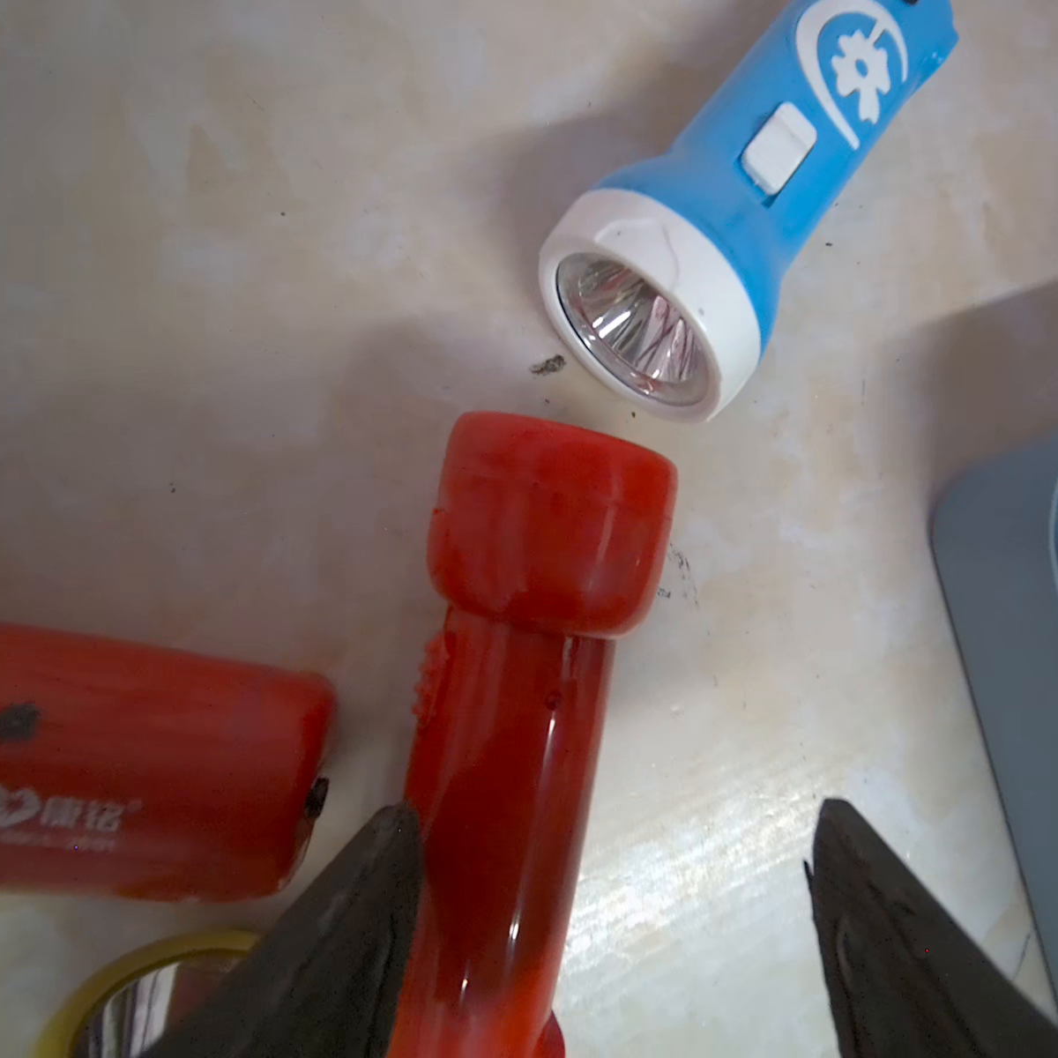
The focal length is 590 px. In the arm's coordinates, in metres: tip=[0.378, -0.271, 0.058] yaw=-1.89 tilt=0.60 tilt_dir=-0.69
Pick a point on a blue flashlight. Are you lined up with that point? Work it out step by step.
Blue flashlight: at (666, 255)
Going straight down, the gripper lands at: (595, 825)
Gap right in the picture ≈ 0.009 m
Gap up in the picture ≈ 0.089 m
Picture right, in the arm's axes = (cos(yaw), sin(yaw)) = (cos(-1.89), sin(-1.89)) = (-0.314, -0.949)
Picture up, in the arm's axes = (-sin(yaw), cos(yaw)) = (0.949, -0.314)
Move = gap right × picture right + gap up × picture up = 0.009 × (-0.314, -0.949) + 0.089 × (0.949, -0.314) = (0.082, -0.036) m
Target = tip + move = (0.378, -0.271) + (0.082, -0.036) = (0.460, -0.307) m
Distance to move = √(0.082² + (-0.036)²) = 0.090 m
Lined up (within 0.02 m)? 0.090 ≥ 0.02, so no
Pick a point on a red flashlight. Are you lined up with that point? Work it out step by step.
Red flashlight: at (549, 531)
Going straight down, the gripper lands at: (595, 825)
Gap right in the picture ≈ -0.009 m
Gap up in the picture ≈ 0.047 m
Picture right, in the arm's axes = (cos(yaw), sin(yaw)) = (cos(-1.89), sin(-1.89)) = (-0.314, -0.949)
Picture up, in the arm's axes = (-sin(yaw), cos(yaw)) = (0.949, -0.314)
Move = gap right × picture right + gap up × picture up = -0.009 × (-0.314, -0.949) + 0.047 × (0.949, -0.314) = (0.047, -0.006) m
Target = tip + move = (0.378, -0.271) + (0.047, -0.006) = (0.425, -0.277) m
Distance to move = √(0.047² + (-0.006)²) = 0.047 m
Lined up (within 0.02 m)? 0.047 ≥ 0.02, so no
